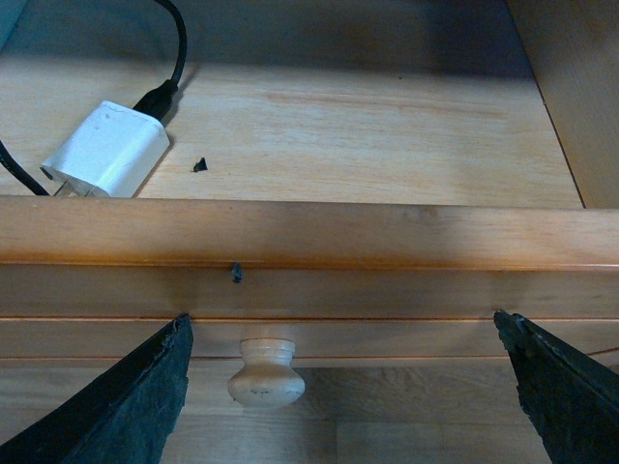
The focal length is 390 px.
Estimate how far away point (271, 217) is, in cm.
7.6
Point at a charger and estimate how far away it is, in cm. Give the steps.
Location: (108, 157)
Opposite edges: (74, 192), (149, 116)
Apparent size = √((149 − 74)² + (192 − 116)²) = 107 px
Physical size ≈ 5.0 cm
Depth = focal length × physical size / apparent size = 390 × 5.0 / 107 = 18.2 cm
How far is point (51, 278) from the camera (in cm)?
7.8
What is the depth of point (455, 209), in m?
0.079
